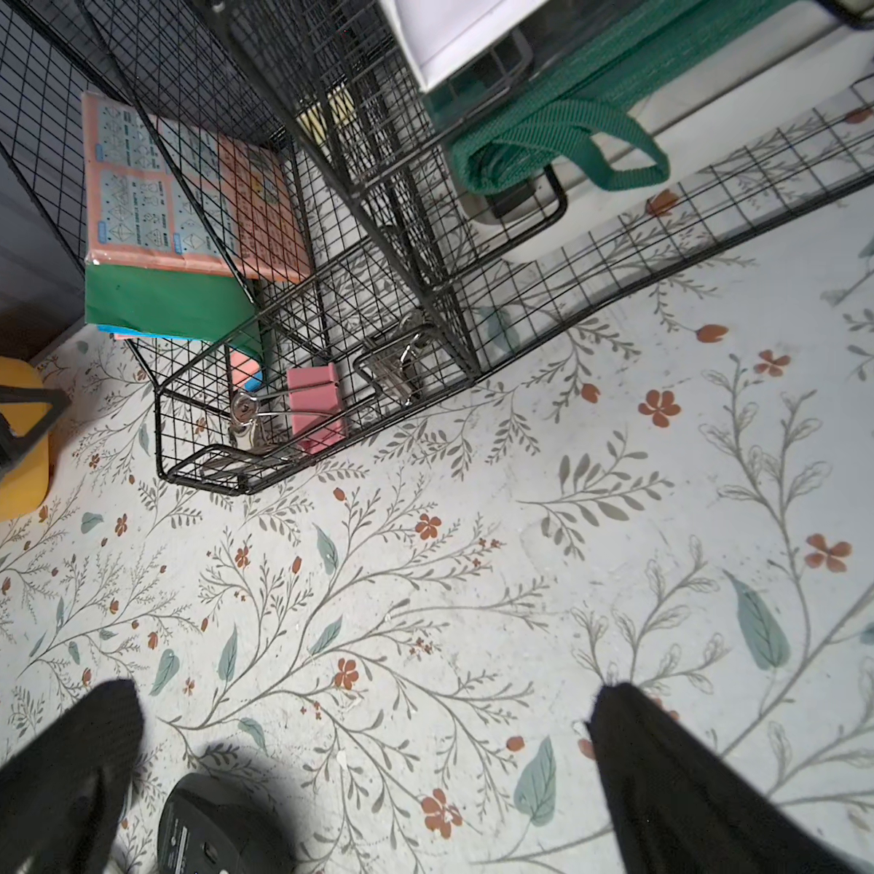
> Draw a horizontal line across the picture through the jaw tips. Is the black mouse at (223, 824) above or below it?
below
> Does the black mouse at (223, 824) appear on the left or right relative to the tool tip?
left
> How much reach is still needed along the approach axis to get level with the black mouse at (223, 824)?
roughly 8.1 centimeters
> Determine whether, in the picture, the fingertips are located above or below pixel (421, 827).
above
